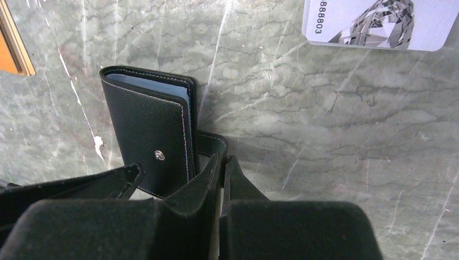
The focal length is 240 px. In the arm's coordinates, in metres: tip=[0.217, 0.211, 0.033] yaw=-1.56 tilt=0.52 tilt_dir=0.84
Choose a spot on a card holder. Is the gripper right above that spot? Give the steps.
Card holder: at (150, 96)
Where the gripper would land: (239, 139)
Gap right in the image ≈ -0.051 m
Gap up in the image ≈ 0.035 m
Image right, in the arm's axes = (cos(yaw), sin(yaw)) = (cos(-1.56), sin(-1.56)) = (0.011, -1.000)
Image up, in the arm's axes = (-sin(yaw), cos(yaw)) = (1.000, 0.011)
Move = gap right × image right + gap up × image up = -0.051 × (0.011, -1.000) + 0.035 × (1.000, 0.011) = (0.034, 0.051) m
Target = tip + move = (0.217, 0.211) + (0.034, 0.051) = (0.251, 0.262) m
Distance to move = √(0.034² + 0.051²) = 0.061 m
Lined up (within 0.02 m)? 0.061 ≥ 0.02, so no
